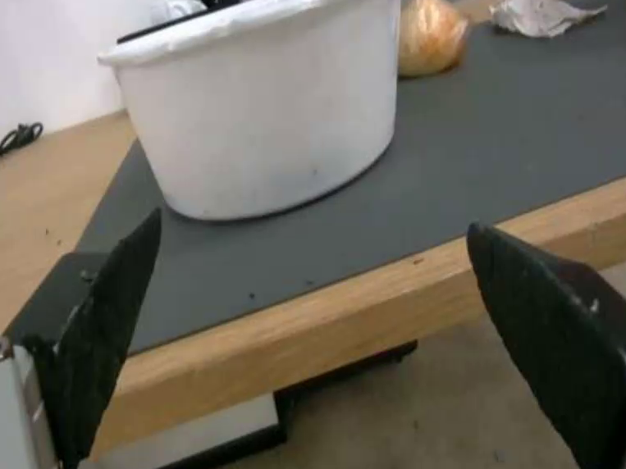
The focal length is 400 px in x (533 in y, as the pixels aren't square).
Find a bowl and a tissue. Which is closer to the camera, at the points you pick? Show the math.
Bowl: pixel (266, 93), depth ≈ 21.1 cm
Tissue: pixel (541, 12), depth ≈ 44.4 cm
Depths: 21.1 < 44.4
Answer: bowl
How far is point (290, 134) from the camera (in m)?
0.23
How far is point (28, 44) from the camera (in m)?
0.72
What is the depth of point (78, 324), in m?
0.08
